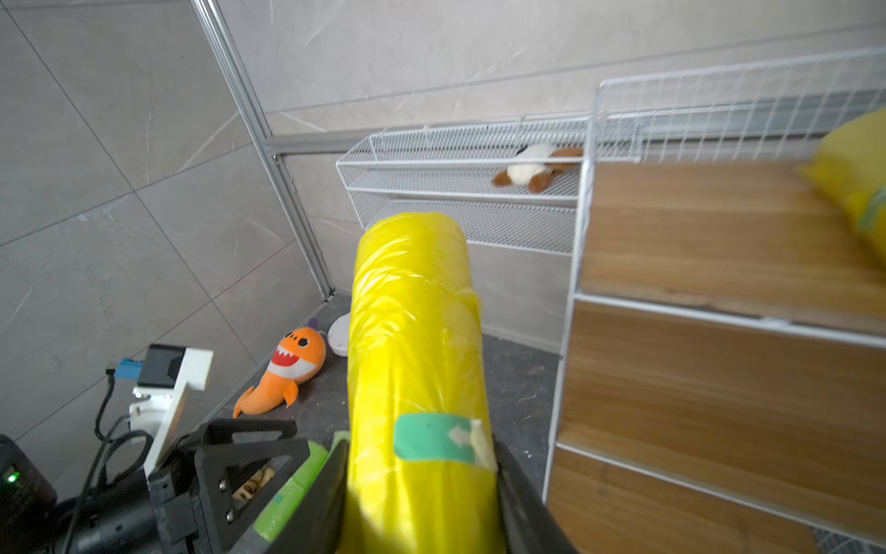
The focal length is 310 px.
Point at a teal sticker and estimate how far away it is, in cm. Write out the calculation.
Pixel: (429, 435)
Opposite edges: (394, 435), (470, 440)
Apparent span = √((470 - 394)² + (440 - 435)²) = 76 px
True span ≈ 1.9 cm
Distance = focal length · true span / apparent span = 310 · 1.9 / 76 = 7.8 cm
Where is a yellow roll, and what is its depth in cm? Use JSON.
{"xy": [422, 497], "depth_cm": 6.7}
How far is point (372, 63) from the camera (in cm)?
53.1
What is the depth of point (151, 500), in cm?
20.7
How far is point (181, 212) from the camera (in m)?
0.651
